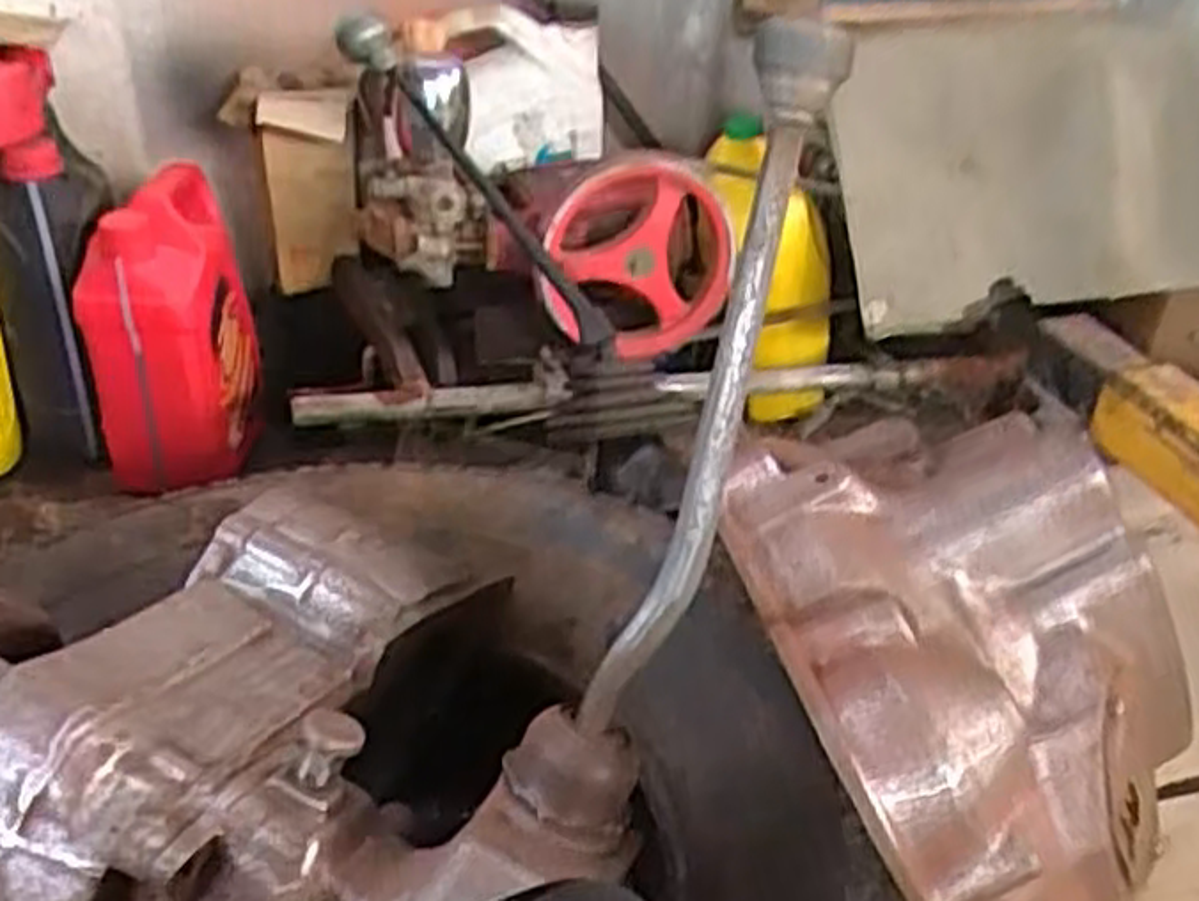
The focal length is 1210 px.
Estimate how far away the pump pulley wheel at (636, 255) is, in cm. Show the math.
Opposite edges: (637, 151), (637, 360)
True span ≈ 19.8 cm
Span in pixels = 360 - 151 = 209 px
Depth = focal length · true span / span in pixels = 1210 · 19.8 / 209 = 114.6 cm
